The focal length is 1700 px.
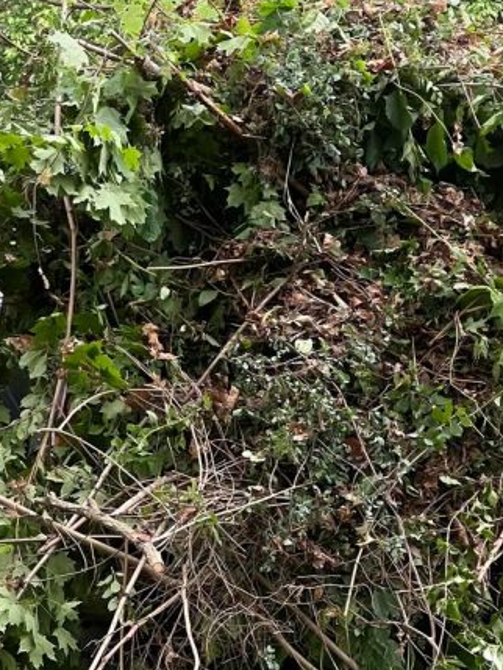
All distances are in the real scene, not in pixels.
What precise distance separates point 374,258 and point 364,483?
903mm

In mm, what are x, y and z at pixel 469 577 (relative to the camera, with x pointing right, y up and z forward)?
(747, -830, 5799)

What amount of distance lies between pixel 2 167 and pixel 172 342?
868mm

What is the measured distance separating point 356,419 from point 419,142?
3.94ft

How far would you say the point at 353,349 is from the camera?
5.80 meters

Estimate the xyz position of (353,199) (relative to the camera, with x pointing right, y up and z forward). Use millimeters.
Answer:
(370, 491, 6134)

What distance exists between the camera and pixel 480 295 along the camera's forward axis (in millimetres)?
6033

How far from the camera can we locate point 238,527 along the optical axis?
568cm

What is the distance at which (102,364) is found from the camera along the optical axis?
5.71m

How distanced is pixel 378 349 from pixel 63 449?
1139 millimetres

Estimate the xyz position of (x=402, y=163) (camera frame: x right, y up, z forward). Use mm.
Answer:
(566, 644, 6359)

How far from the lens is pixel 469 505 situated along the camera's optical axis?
593 cm

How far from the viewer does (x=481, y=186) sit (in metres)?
6.52

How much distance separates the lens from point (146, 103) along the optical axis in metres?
6.09

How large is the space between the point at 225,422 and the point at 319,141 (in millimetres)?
1095

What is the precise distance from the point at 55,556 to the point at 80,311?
2.84ft

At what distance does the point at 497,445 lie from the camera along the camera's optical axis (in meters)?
6.10

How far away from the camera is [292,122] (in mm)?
6070
